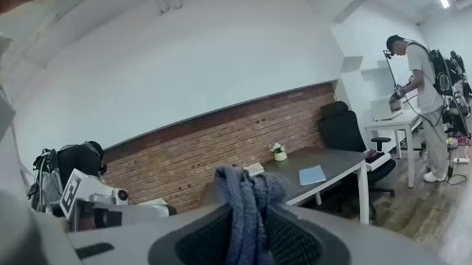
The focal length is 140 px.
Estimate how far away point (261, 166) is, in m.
1.326
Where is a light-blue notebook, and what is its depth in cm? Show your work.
Pixel: (313, 176)
Edge pixels: (299, 179), (323, 172)
Size in pixels = sqrt((323 - 299)^2 + (179 - 172)^2) = 25 px
Physical size: about 15.2 cm
Depth = focal length * physical size / size in pixels = 140 * 15.2 / 25 = 85.1 cm
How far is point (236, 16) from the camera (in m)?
1.350
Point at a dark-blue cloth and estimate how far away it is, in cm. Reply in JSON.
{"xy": [244, 237], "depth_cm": 9.4}
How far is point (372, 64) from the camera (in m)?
1.664
